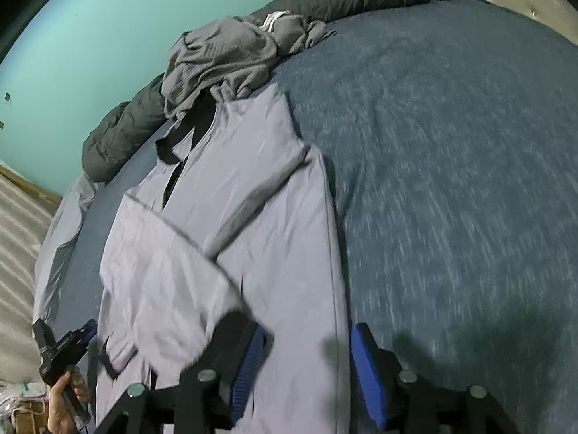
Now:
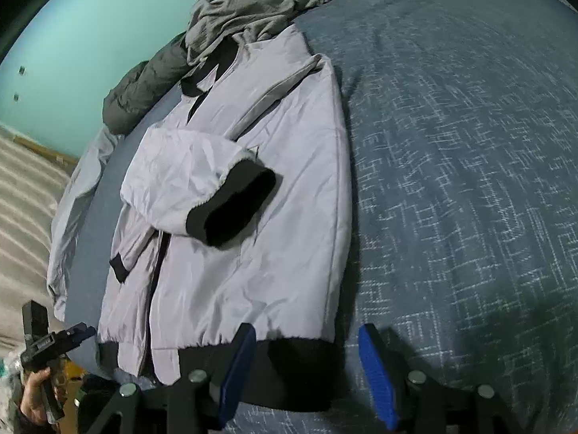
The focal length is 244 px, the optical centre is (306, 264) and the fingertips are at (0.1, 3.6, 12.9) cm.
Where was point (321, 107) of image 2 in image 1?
[313, 233]
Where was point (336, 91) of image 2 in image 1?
[329, 208]
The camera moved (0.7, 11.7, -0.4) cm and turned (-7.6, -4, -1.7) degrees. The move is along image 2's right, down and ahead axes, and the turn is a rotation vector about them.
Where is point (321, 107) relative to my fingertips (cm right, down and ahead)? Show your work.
Match in image 1: (313, 233)
Lens distortion: too large to triangulate
Estimated depth ≈ 22.3 cm
Right of the camera ≈ 1.7 cm
Down from the camera ≈ -16.9 cm
Offset = (right, down, depth) - fingertips = (1.7, -16.9, 22.3) - (0.1, 3.6, 12.9) = (1.6, -20.5, 9.4) cm
Between the fingers? no
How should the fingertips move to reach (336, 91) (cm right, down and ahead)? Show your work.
Match in image 1: (329, 208)
Lens distortion: too large to triangulate
Estimated depth ≈ 22.4 cm
Right of the camera ≈ 3.4 cm
Down from the camera ≈ -19.5 cm
Offset = (right, down, depth) - fingertips = (3.4, -19.5, 22.4) - (0.1, 3.6, 12.9) = (3.3, -23.1, 9.5) cm
Between the fingers? no
